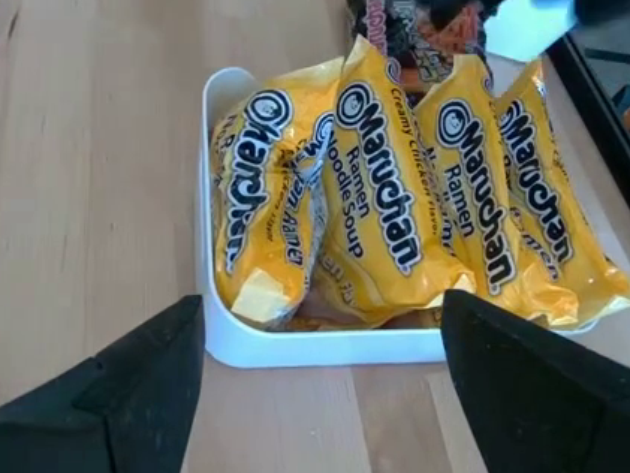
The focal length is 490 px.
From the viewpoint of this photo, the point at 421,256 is 20 centimeters away.
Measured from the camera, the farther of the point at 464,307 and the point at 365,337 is the point at 365,337.
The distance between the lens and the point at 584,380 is 7 centimeters.
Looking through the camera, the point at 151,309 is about 25 centimeters away.
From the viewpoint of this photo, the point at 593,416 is 7 centimeters away.
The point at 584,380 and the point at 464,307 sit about 3 centimeters from each other.
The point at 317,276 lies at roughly 24 centimeters from the camera.
